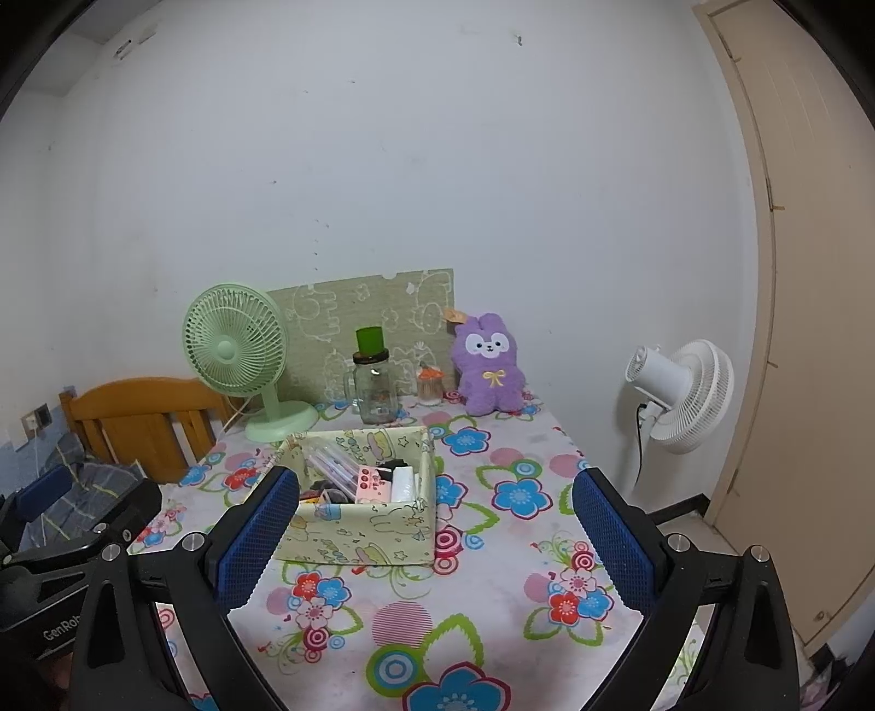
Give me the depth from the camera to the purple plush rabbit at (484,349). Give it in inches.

The purple plush rabbit at (484,349) sits about 26 inches away.

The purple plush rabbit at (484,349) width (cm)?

Probably around 12 centimeters.

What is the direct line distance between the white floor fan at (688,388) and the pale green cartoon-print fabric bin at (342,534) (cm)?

About 75 centimeters.

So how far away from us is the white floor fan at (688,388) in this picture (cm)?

Close to 61 centimeters.

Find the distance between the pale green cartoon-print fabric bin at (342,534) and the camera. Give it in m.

Roughly 0.31 meters.

